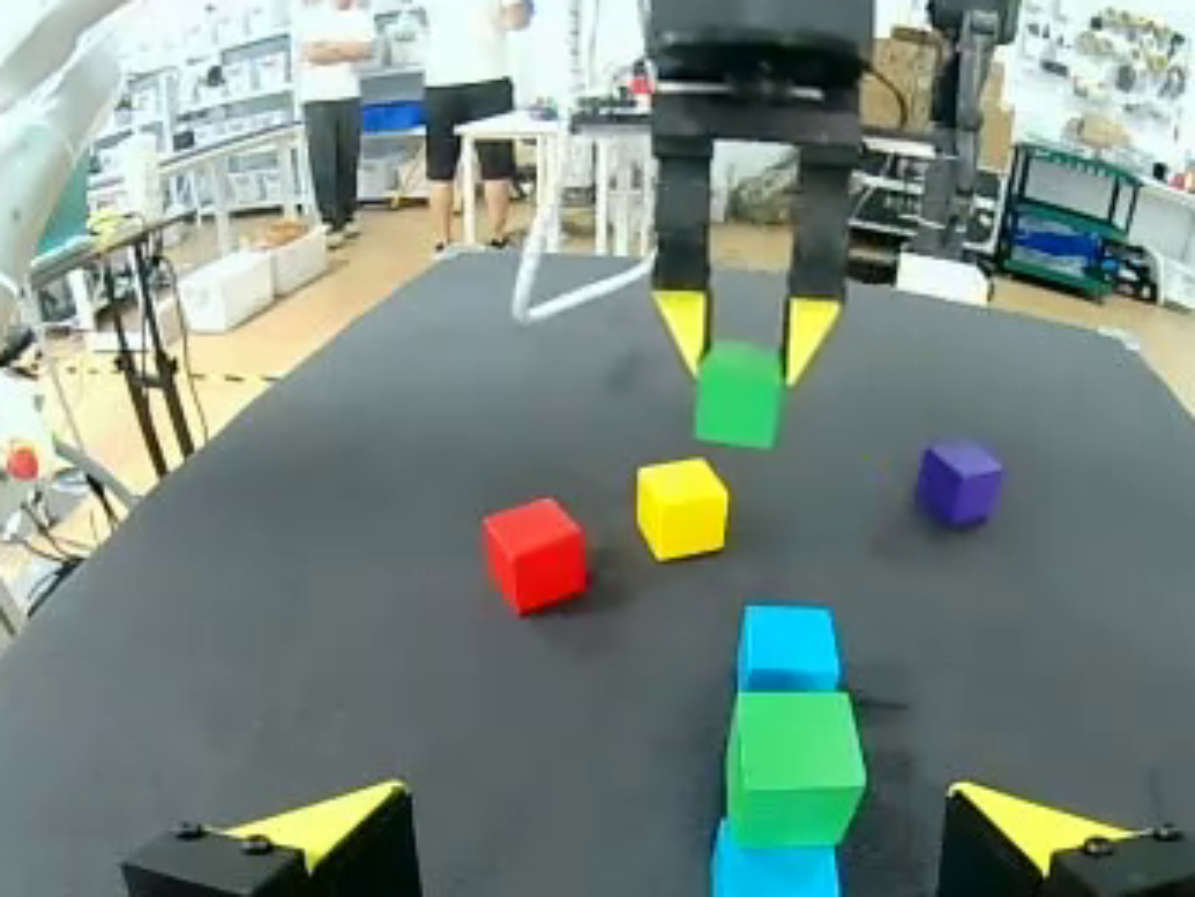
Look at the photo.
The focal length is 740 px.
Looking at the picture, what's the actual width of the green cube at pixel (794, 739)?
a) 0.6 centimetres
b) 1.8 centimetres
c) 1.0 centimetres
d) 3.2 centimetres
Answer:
d)
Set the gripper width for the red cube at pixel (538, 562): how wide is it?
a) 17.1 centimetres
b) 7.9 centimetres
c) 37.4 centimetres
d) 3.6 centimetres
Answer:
d)
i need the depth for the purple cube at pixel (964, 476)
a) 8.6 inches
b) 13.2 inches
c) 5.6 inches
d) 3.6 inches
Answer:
b)
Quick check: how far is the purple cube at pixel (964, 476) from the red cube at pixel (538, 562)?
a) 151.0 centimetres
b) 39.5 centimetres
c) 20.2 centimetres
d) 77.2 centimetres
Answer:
c)
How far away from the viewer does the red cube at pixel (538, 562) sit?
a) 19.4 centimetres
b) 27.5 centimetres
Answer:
b)
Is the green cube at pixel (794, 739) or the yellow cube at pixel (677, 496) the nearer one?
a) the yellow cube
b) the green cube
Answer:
b)
